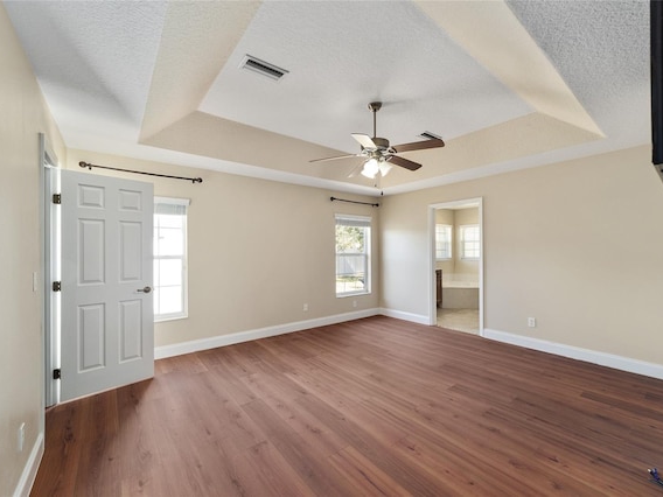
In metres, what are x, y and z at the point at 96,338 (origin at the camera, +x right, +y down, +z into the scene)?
(-2.26, 0.87, 3.07)

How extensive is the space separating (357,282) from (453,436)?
13.6 ft

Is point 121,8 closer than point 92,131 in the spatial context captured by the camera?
Yes

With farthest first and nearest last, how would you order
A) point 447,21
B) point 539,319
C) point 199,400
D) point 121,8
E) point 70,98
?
point 539,319
point 199,400
point 70,98
point 447,21
point 121,8

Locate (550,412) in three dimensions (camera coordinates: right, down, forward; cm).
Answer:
(184, 137, 257)

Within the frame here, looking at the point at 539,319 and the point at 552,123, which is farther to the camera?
the point at 539,319

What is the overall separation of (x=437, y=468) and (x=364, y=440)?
0.52 meters

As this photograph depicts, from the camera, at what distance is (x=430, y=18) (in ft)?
6.54

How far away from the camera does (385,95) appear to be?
304 centimetres

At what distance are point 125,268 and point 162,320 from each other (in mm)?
1008

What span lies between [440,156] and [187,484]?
4.57 m

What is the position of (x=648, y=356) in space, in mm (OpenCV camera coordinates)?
(3416, 1161, 3272)

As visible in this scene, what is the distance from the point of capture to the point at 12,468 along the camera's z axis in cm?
158

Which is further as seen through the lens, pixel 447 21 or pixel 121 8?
pixel 447 21

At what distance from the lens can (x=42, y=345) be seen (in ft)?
7.46

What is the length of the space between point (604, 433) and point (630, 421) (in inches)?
15.0

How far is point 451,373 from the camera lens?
3.41 meters

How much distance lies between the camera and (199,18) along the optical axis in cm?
168

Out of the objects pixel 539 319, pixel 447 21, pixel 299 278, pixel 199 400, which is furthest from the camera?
pixel 299 278

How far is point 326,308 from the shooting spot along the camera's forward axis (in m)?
5.69

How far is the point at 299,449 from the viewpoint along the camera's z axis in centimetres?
217

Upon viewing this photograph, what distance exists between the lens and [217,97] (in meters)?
3.14

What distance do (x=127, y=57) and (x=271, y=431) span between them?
2.69 meters
